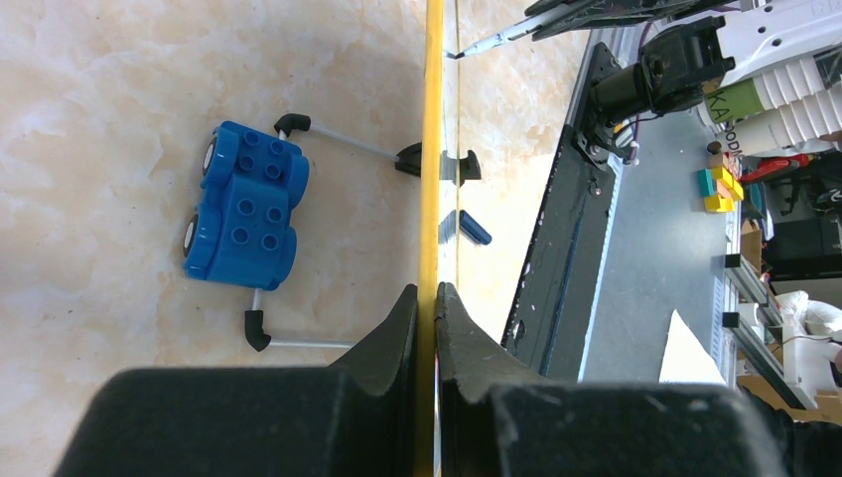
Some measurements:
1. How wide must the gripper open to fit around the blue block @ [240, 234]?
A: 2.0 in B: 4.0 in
A: 2.0 in
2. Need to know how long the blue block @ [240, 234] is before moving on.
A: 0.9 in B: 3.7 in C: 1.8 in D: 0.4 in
B: 3.7 in
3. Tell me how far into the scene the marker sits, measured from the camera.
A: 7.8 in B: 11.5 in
B: 11.5 in
